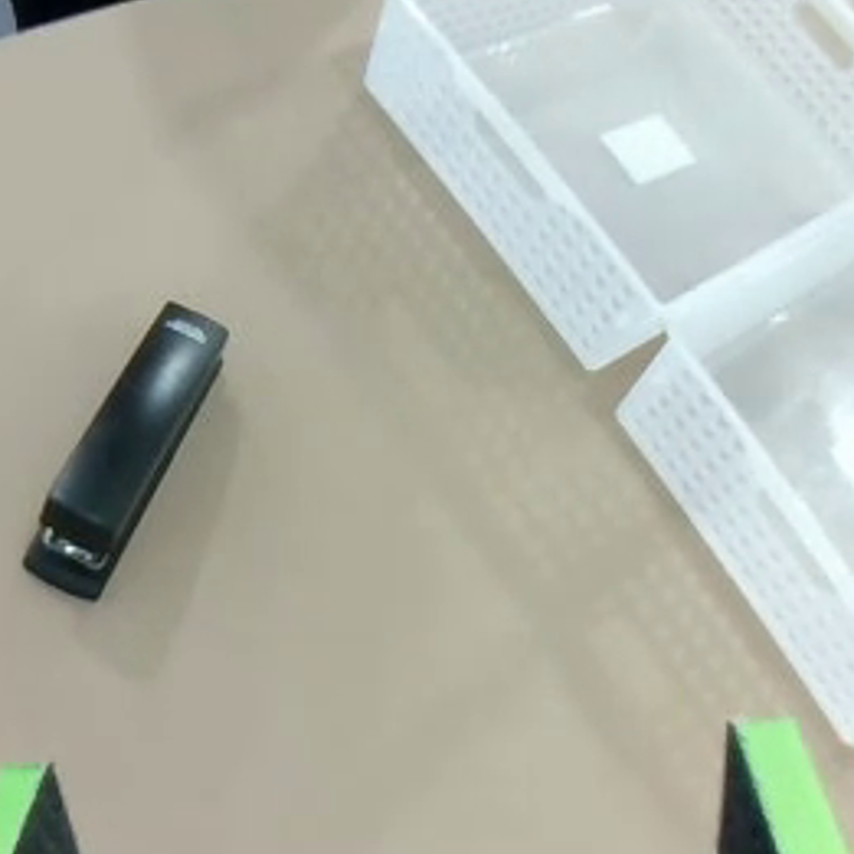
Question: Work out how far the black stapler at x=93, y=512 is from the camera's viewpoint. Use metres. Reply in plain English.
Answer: The depth of the black stapler at x=93, y=512 is 0.403 metres.

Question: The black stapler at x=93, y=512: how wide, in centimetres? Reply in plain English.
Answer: The true width of the black stapler at x=93, y=512 is 3.2 centimetres.

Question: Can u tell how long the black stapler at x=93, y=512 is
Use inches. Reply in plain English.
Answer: The real-world length of the black stapler at x=93, y=512 comes to approximately 4.6 inches.

